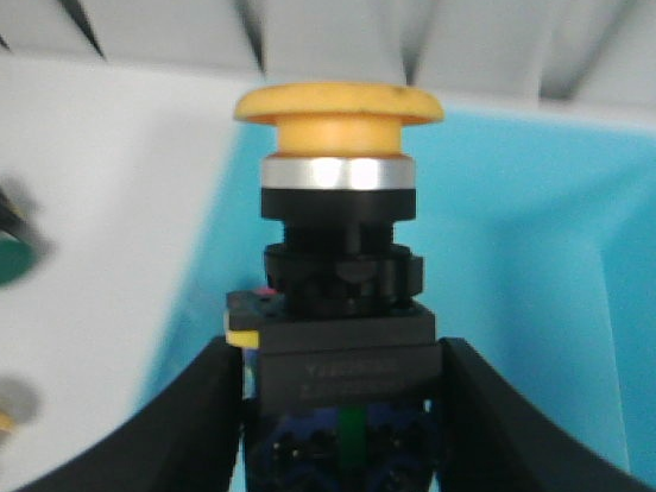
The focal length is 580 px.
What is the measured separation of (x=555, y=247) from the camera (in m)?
0.377

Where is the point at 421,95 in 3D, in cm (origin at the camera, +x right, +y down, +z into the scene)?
(1.5, -2.5, 9.6)

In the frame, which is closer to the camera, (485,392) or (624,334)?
(485,392)

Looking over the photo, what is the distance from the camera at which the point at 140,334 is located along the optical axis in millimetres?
345

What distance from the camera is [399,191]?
0.100 m

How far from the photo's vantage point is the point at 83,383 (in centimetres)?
32.8

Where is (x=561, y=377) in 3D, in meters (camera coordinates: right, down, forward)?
(0.132, 0.074, 0.332)

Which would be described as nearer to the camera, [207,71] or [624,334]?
[624,334]

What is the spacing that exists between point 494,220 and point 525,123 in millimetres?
89

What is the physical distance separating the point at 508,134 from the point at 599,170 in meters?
0.061

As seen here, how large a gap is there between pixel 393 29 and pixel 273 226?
16.5 centimetres

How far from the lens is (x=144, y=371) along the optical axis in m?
0.333

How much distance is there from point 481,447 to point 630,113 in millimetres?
439

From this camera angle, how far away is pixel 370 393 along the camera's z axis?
3.72 inches

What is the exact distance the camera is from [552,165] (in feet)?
1.085

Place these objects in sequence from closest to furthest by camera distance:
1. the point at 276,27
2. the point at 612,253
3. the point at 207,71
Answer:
the point at 612,253
the point at 276,27
the point at 207,71

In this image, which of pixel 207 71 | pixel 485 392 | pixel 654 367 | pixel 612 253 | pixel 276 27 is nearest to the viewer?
pixel 485 392

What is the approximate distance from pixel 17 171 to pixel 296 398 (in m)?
0.381

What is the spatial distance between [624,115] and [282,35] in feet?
0.877

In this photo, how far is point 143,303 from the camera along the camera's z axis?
1.167 ft

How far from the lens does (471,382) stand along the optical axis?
0.315ft

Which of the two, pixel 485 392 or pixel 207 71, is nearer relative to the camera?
pixel 485 392

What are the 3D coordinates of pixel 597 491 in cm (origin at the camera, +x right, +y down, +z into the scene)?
(3.0, 2.8, 6.6)
